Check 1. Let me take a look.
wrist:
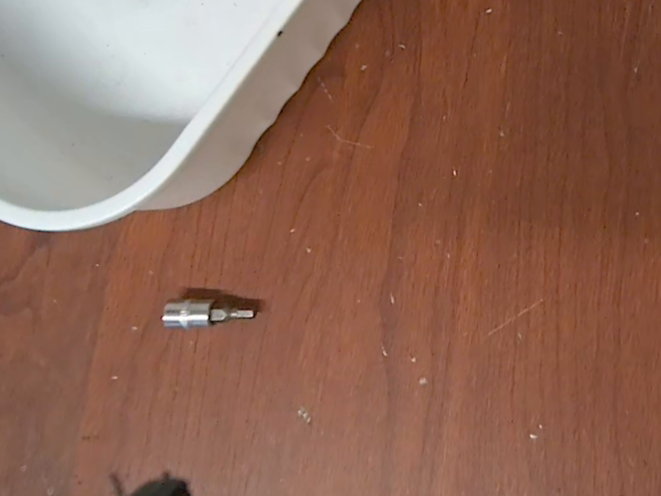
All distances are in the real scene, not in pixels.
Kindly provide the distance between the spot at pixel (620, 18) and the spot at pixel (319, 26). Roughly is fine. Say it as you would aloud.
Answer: eleven centimetres
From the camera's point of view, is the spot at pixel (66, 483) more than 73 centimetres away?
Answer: no
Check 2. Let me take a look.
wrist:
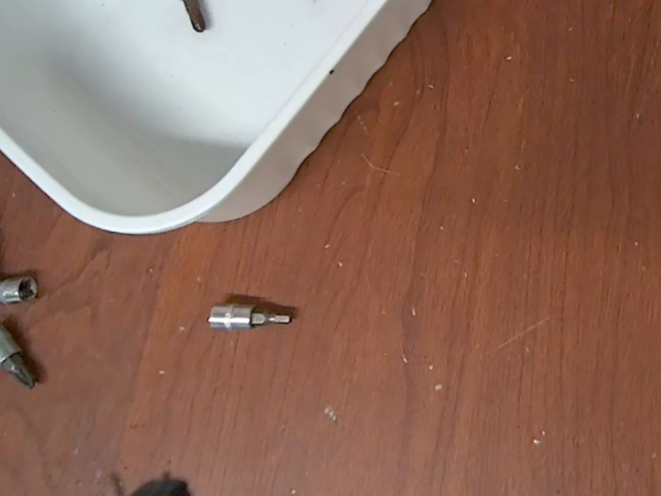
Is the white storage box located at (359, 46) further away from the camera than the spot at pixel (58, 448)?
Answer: no
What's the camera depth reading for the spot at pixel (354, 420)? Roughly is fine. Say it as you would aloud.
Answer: thirty centimetres
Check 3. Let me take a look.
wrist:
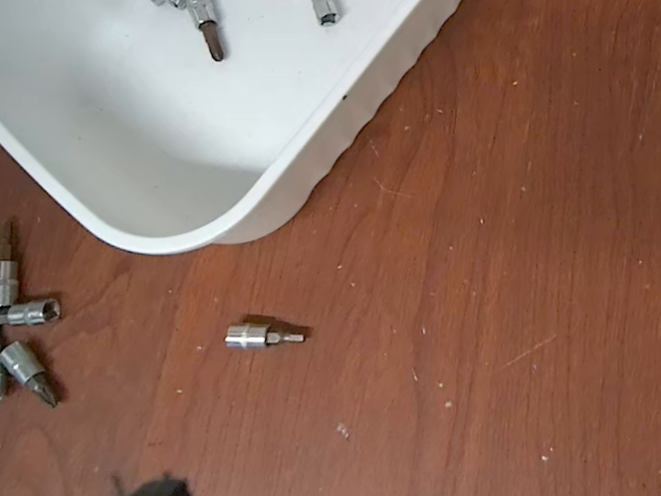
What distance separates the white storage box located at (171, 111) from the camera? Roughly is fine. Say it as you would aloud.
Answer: thirty-five centimetres
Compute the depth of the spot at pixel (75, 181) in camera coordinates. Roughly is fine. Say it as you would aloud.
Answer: thirty centimetres
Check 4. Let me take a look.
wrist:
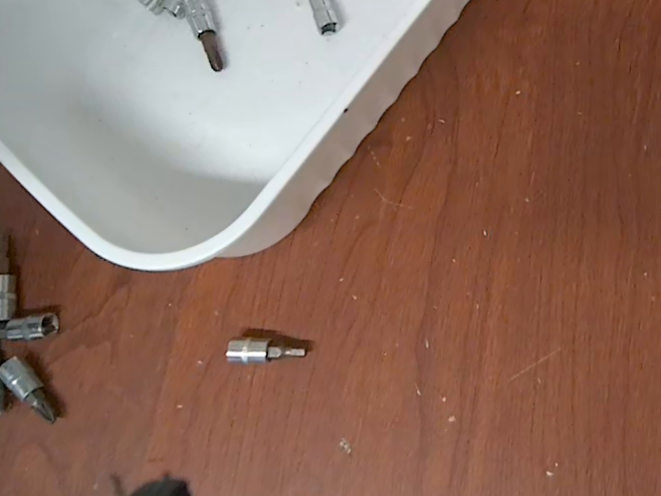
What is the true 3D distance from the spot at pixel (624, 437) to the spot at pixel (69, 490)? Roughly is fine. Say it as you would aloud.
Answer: twenty-four centimetres
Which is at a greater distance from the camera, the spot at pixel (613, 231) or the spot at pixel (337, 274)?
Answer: the spot at pixel (337, 274)
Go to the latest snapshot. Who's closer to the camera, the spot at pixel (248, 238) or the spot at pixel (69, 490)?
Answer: the spot at pixel (248, 238)
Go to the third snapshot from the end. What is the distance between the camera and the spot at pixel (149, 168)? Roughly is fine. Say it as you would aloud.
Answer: thirty-two centimetres
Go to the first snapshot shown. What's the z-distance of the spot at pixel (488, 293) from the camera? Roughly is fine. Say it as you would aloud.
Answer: twenty-five centimetres
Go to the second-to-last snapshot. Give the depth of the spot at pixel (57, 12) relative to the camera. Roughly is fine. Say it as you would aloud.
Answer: thirty-five centimetres
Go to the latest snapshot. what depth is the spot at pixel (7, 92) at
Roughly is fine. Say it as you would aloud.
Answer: thirty-three centimetres
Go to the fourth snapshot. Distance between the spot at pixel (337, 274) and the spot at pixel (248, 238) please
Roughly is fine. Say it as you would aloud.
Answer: five centimetres
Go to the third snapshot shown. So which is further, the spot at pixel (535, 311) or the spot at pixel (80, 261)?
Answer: the spot at pixel (80, 261)
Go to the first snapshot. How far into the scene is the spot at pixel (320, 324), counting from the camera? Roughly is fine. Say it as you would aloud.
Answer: twenty-seven centimetres
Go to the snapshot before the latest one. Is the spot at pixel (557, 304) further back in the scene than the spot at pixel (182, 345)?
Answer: no
